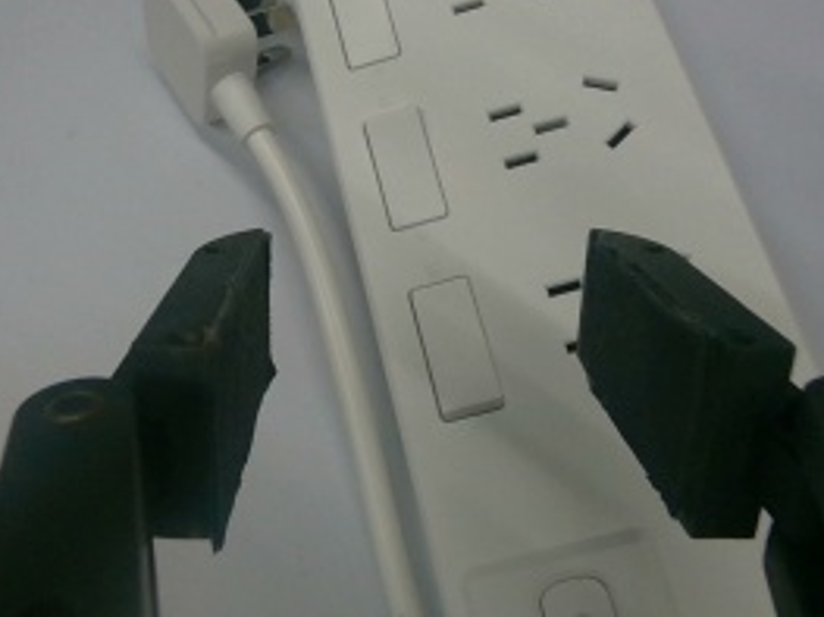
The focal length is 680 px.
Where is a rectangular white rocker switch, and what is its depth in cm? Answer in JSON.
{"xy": [449, 346], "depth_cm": 14.6}
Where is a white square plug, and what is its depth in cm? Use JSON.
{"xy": [195, 32], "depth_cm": 16.8}
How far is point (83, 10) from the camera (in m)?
0.222
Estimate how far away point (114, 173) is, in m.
0.202
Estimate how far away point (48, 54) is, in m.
0.220
